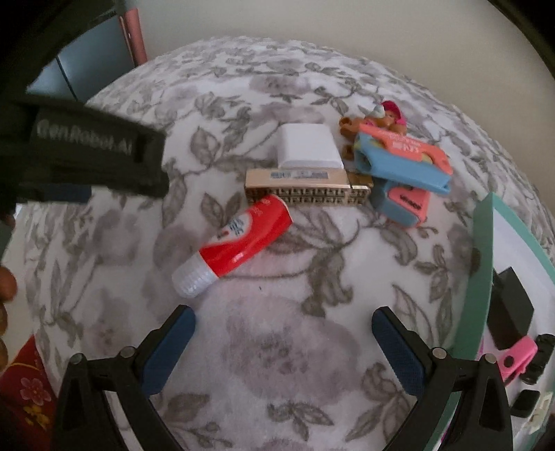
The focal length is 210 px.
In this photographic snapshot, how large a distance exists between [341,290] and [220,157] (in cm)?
13.3

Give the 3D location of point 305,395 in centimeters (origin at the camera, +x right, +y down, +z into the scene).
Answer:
(1.3, 7.9, 9.2)

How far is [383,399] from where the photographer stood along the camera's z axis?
3.48 inches

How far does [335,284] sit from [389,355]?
0.05m

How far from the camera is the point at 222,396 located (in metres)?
0.09

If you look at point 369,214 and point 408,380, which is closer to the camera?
point 408,380

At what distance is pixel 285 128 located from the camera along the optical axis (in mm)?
136

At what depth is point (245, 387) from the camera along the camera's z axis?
94mm

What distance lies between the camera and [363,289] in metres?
0.12

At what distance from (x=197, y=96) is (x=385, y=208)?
9.72 inches

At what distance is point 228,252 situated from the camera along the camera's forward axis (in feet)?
0.35

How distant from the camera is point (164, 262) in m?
0.12

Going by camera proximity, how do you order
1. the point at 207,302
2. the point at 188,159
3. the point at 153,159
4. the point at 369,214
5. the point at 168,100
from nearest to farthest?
the point at 153,159
the point at 207,302
the point at 369,214
the point at 188,159
the point at 168,100

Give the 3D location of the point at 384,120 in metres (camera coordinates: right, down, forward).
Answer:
(0.086, -0.104, 0.142)

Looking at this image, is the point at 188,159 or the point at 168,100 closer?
the point at 188,159

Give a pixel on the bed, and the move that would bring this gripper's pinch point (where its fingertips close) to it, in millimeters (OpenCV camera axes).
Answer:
(295,347), offset (6, 18, -26)

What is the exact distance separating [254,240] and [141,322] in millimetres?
88

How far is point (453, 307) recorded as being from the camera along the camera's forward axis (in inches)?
4.25

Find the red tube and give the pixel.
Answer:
(236,243)
